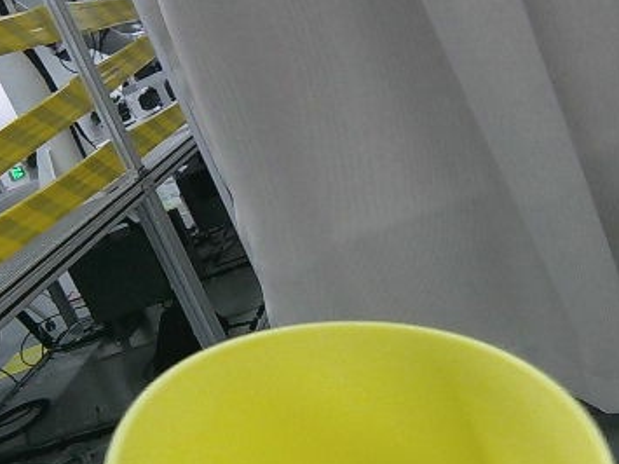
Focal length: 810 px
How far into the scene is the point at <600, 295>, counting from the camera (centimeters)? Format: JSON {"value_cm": 80.9}
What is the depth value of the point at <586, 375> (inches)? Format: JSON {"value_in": 33.9}
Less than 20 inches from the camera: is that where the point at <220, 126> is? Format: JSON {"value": false}
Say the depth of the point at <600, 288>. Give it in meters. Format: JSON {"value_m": 0.807}
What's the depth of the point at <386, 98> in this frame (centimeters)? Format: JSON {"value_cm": 87.0}
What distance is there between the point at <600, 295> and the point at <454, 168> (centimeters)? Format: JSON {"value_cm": 20.0}
